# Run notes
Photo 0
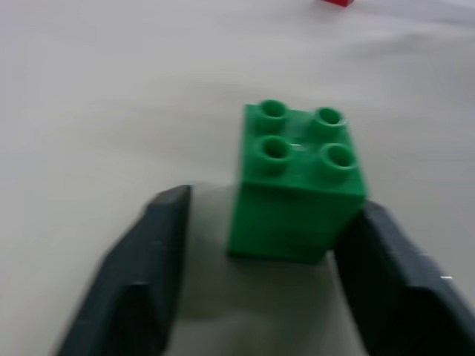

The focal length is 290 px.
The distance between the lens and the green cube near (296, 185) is 0.071 m.
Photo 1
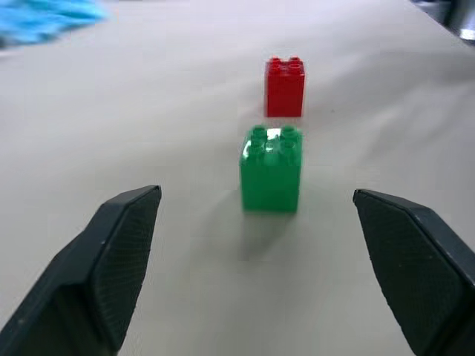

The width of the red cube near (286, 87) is 0.032 m.
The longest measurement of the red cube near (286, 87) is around 0.051 m.
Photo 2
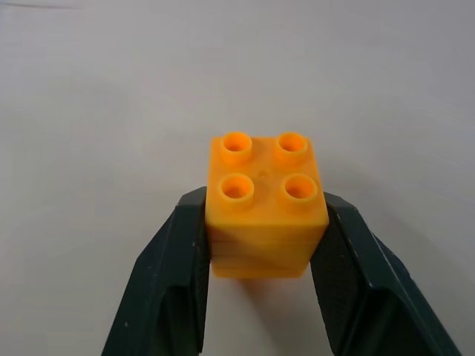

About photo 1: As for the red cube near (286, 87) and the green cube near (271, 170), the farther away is the red cube.
